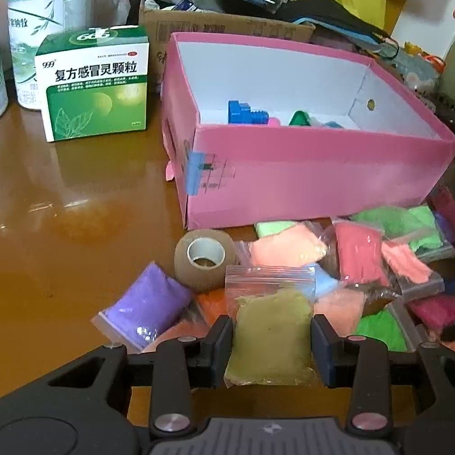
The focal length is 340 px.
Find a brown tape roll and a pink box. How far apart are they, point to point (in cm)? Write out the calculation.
Brown tape roll: at (205, 252), depth ≈ 26.1 cm
Pink box: at (235, 174), depth ≈ 25.6 cm
Offset in the image plane ≈ 6.4 cm
Depth offset = 26.1 - 25.6 = 0.5 cm
Total distance = √(offset in the image plane² + depth offset²) = √(6.4² + 0.5²) = 6.4 cm
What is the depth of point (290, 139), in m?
0.242
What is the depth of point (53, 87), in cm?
27.1
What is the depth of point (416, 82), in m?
0.573
